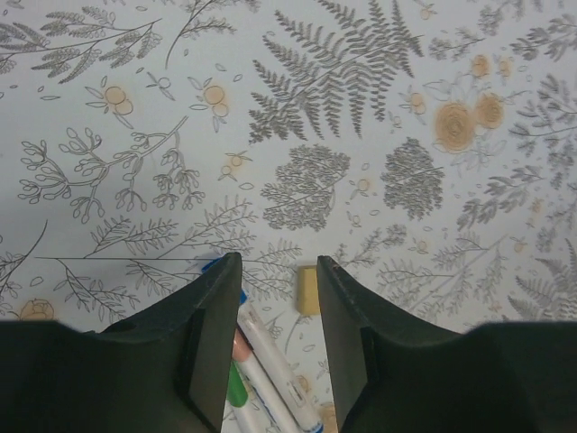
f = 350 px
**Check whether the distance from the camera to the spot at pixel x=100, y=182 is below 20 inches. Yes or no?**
yes

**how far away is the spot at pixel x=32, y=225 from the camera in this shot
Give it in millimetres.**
194 millimetres.

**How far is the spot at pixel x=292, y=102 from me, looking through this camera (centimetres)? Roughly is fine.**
About 24 centimetres from the camera.

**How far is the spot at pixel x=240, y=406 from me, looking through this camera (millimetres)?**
Looks like 229 millimetres.

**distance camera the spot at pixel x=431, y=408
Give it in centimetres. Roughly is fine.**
Roughly 5 centimetres.

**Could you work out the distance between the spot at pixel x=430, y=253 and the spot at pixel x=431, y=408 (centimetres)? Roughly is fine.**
Best guess: 26 centimetres.

